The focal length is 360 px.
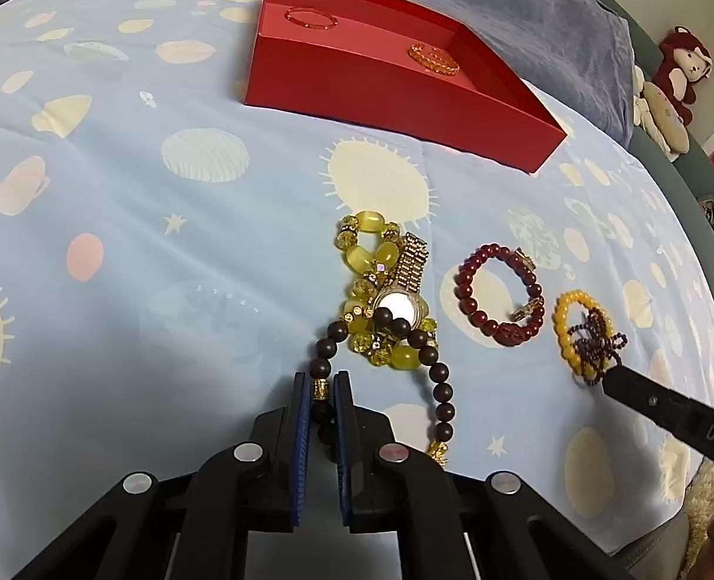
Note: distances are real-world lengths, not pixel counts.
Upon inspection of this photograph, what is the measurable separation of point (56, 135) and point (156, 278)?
11.9cm

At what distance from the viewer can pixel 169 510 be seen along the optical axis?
0.190ft

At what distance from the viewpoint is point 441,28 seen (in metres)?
0.354

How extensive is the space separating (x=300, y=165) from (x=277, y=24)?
21.4 cm

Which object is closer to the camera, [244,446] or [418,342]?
[244,446]

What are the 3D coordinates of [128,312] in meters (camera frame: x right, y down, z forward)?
(-0.083, 0.008, 0.113)

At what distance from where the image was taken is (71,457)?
0.081 meters

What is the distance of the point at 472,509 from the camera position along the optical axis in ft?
0.211

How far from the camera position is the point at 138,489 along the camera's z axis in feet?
0.187

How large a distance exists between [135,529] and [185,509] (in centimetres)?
1.4

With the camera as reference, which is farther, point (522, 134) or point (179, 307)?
point (522, 134)

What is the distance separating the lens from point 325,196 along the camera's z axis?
17.6 cm

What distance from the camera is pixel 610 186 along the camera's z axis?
1.233ft

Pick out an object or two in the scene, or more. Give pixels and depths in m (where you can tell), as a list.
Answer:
- dark wooden bead bracelet [430, 356]
- gold watch [400, 309]: 0.146 m
- red box [379, 82]: 0.191 m
- orange bead bracelet [434, 59]
- yellow crystal bracelet [368, 259]
- thin red bangle [312, 19]

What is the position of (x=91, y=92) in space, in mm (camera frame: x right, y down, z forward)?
(-163, -126, 157)

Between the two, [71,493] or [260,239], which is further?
[260,239]

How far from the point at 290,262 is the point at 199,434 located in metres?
0.078

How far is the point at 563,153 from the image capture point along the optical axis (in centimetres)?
35.1
